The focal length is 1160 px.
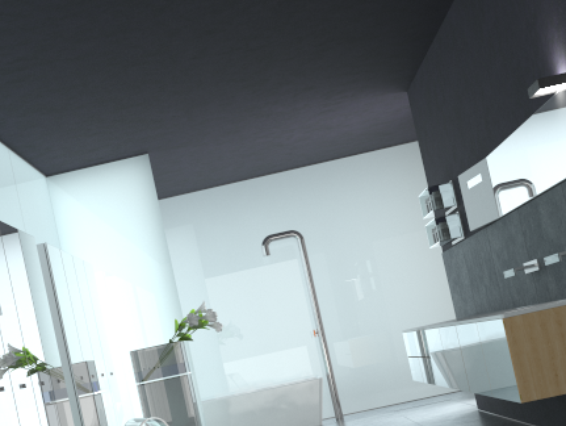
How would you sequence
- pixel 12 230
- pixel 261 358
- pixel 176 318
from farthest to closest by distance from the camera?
pixel 261 358 > pixel 176 318 > pixel 12 230

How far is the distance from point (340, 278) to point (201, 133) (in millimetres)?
4812

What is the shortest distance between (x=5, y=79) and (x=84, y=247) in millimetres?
4548

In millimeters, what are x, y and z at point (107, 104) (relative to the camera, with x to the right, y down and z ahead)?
(-1680, -1033, 11155)

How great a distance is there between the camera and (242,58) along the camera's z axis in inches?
421

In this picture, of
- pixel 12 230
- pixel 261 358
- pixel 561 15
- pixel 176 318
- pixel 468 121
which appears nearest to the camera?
pixel 561 15

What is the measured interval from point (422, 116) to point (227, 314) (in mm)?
5476

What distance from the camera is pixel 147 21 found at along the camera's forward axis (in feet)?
29.3

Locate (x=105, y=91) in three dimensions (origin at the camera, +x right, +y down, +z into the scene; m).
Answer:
(-1.62, -1.11, 10.66)

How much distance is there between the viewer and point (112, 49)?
30.9 feet

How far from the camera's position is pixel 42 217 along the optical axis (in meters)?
13.0

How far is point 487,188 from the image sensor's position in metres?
10.4

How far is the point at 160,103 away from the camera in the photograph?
11.6 metres

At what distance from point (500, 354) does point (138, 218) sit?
705 centimetres

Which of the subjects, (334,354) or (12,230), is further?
(334,354)

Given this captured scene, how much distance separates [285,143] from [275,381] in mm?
3897

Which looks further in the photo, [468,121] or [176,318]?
[176,318]

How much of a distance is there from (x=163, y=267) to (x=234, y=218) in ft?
13.2

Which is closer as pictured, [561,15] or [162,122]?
[561,15]

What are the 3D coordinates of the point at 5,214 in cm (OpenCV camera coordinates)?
(-265, 1, 1101)

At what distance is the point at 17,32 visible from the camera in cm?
841

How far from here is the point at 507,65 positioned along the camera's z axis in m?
9.08

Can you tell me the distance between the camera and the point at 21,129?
11.3 meters
